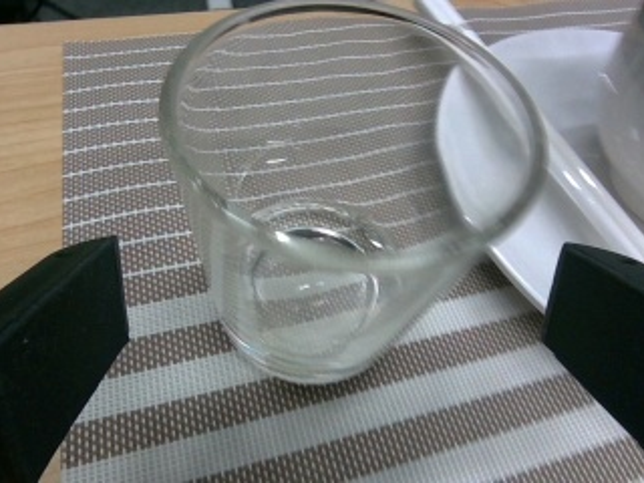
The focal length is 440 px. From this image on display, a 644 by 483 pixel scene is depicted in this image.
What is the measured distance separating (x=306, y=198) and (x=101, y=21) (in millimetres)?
161

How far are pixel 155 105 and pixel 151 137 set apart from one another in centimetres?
2.1

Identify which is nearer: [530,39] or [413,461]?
[413,461]

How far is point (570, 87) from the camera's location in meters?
0.234

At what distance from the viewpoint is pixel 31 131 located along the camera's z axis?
0.586ft

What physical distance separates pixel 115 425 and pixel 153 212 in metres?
0.078

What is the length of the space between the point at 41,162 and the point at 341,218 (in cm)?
12.5

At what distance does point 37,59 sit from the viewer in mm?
203

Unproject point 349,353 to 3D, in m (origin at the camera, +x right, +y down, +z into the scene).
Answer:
(0.007, 0.030, 0.119)

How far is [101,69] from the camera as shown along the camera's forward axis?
204 millimetres

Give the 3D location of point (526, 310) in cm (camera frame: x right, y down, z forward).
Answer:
(7.4, 2.5, 16.4)

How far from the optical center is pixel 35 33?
0.696 feet

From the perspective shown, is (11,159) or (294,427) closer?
(294,427)

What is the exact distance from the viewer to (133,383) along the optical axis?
5.16 inches

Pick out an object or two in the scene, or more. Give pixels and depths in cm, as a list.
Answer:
- mat (429,413): 13.9 cm
- plate (568,230): 17.8 cm

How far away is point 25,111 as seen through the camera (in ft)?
0.604

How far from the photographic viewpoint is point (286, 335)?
11.1 centimetres

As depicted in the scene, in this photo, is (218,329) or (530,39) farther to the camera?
(530,39)
